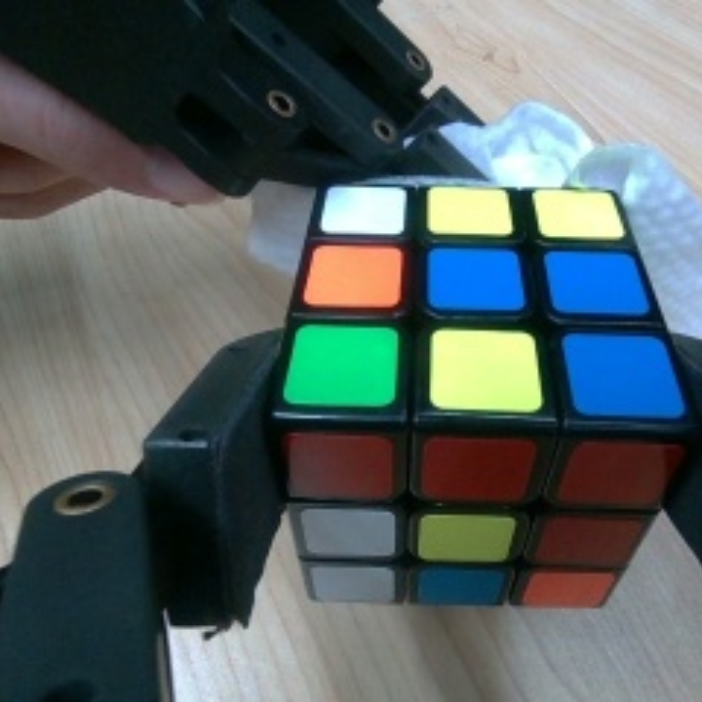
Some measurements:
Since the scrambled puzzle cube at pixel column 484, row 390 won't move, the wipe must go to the left in the image to meet it.
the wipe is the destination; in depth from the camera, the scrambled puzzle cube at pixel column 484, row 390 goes farther
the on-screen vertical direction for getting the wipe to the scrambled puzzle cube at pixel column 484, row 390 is down
